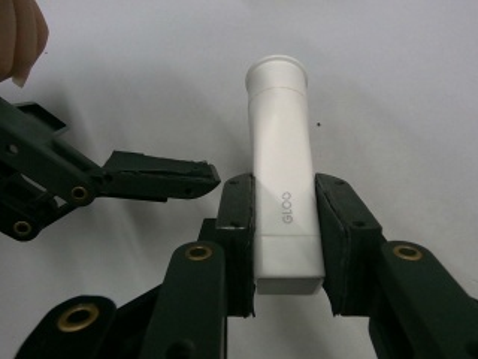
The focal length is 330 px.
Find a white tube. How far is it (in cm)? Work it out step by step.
Pixel: (281, 171)
Endpoints: (254, 176), (314, 173)
Apparent size = sqrt((314 - 254)^2 + (176 - 173)^2) = 60 px
Real size ≈ 1.6 cm
Depth = focal length * real size / apparent size = 330 * 1.6 / 60 = 8.8 cm
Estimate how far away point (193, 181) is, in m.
0.12
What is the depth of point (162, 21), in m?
0.24
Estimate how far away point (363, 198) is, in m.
0.16
